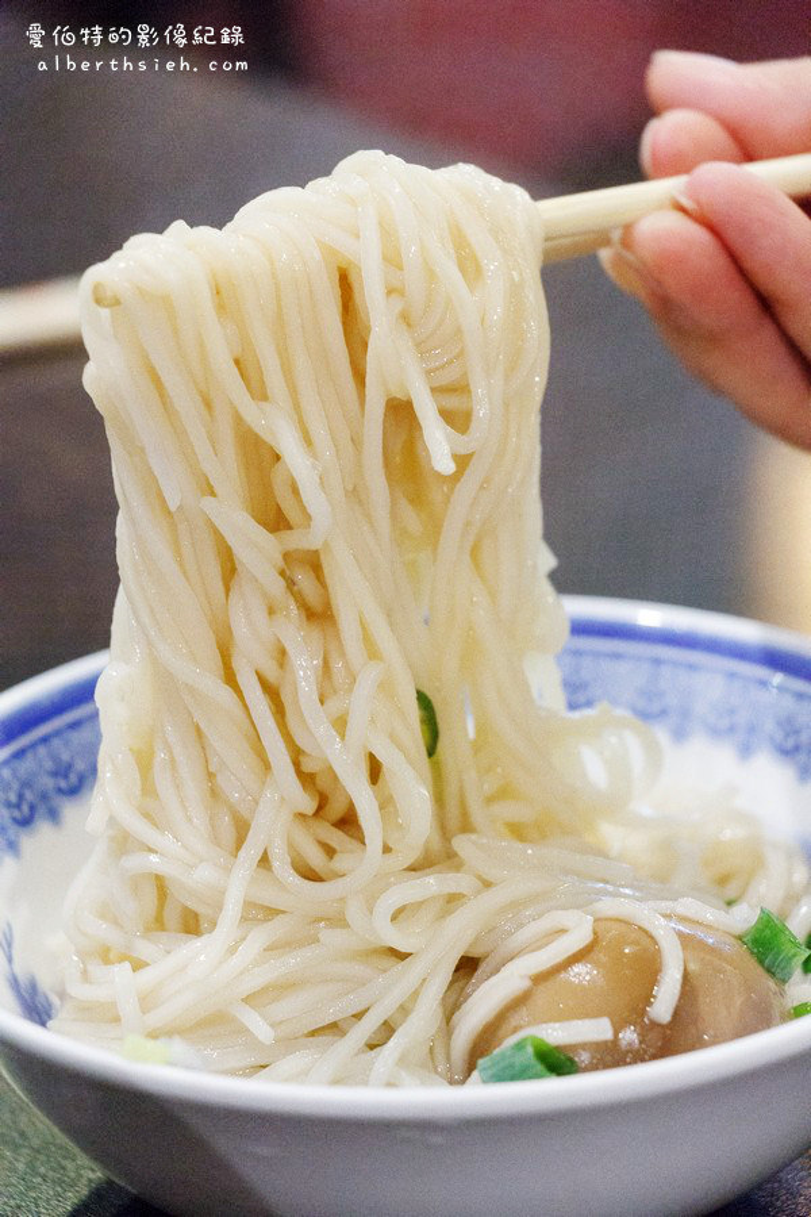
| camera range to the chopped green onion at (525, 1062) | 0.276 meters |
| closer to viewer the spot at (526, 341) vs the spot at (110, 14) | the spot at (526, 341) |
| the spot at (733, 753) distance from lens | 0.386 meters |
